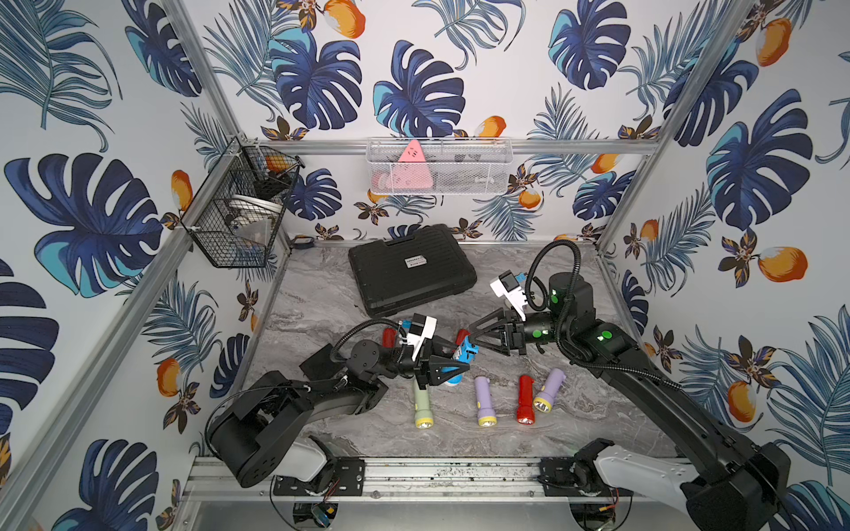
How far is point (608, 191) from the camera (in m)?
1.105
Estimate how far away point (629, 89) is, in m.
0.849
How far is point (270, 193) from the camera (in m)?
0.947
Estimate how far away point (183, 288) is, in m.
0.748
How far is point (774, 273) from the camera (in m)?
0.635
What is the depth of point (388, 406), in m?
0.870
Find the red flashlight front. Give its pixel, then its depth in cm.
(526, 415), 82.9 cm
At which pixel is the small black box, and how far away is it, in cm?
(313, 365), 91.3 cm
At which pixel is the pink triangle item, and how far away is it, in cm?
(411, 172), 91.2 cm
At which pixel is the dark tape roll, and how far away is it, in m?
(303, 242), 1.238 m
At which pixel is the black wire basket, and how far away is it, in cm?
(233, 221), 85.3 cm
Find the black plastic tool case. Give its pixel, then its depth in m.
(394, 274), 1.068 m
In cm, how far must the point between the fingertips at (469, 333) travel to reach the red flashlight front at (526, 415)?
33.6
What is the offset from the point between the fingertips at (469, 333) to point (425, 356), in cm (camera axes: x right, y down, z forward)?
-8.6, 4.2, -1.5
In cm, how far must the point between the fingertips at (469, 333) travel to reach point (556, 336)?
16.4
